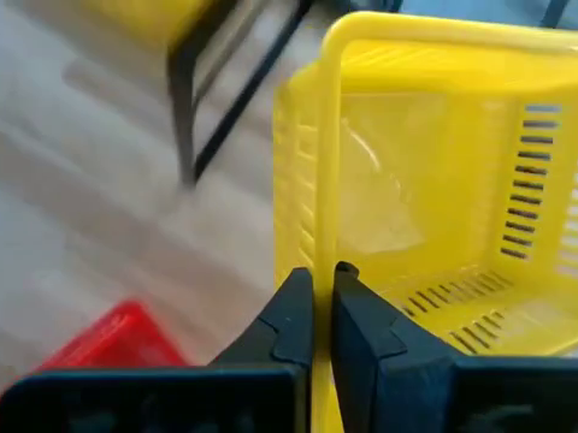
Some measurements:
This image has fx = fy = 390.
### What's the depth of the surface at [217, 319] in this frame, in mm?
about 301 mm

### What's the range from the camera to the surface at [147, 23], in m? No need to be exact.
about 0.32 m

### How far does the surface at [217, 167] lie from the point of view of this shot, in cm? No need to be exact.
about 32 cm

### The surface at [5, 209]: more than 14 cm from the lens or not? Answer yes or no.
yes

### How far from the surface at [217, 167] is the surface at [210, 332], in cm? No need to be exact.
about 13 cm

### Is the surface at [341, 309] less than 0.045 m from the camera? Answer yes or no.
no

